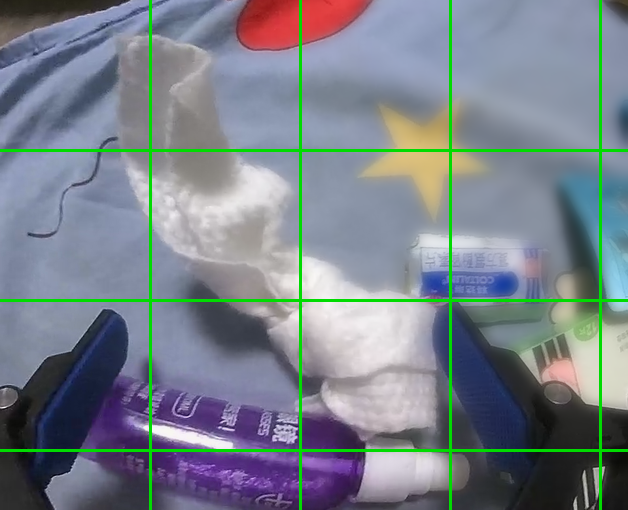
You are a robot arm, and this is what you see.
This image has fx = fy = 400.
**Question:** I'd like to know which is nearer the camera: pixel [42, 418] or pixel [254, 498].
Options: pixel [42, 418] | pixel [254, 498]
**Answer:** pixel [42, 418]

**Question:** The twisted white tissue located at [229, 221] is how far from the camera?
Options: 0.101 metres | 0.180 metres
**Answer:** 0.101 metres

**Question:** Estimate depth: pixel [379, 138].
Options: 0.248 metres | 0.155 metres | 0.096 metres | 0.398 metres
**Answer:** 0.155 metres

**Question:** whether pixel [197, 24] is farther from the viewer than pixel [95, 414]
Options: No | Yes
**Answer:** Yes

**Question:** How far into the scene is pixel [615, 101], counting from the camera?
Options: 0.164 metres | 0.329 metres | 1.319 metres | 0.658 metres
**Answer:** 0.164 metres

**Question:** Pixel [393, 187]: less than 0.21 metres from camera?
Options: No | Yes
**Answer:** Yes

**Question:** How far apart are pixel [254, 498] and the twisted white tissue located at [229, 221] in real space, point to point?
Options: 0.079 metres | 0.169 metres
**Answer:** 0.079 metres

